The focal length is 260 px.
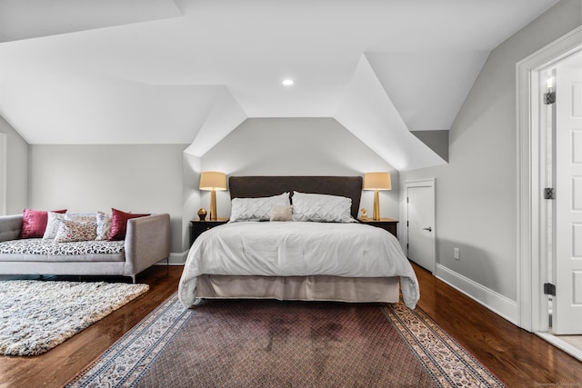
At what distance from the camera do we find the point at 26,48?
2.18m

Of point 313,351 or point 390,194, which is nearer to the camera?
point 313,351

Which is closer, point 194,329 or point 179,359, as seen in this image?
point 179,359

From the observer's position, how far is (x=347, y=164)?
4078mm

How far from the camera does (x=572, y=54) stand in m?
1.62

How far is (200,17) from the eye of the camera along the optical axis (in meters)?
1.83

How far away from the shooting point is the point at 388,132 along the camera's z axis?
10.8 feet

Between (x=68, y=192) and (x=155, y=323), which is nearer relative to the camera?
(x=155, y=323)

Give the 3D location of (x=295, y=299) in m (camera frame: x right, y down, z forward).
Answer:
(0.04, 0.95, 2.32)

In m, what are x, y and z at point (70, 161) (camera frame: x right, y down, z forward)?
(-3.33, -0.49, 3.90)

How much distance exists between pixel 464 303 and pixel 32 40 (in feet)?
14.1

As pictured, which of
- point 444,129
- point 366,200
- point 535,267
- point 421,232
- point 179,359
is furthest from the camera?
point 366,200

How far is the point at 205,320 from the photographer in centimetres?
206

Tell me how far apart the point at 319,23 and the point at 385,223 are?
2.54 m

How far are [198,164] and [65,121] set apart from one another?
1804mm

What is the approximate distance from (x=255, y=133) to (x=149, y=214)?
6.40 feet

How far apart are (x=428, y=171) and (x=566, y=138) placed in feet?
4.95

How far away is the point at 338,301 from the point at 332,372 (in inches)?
35.4

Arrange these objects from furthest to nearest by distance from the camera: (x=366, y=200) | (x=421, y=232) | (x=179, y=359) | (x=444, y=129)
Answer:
(x=366, y=200) → (x=421, y=232) → (x=444, y=129) → (x=179, y=359)

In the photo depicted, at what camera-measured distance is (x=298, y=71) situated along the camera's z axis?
2611mm

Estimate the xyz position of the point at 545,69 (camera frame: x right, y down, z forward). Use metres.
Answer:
(1.77, -0.87, 1.80)

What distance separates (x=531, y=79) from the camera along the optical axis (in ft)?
6.06

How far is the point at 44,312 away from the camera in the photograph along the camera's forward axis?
2.15 meters
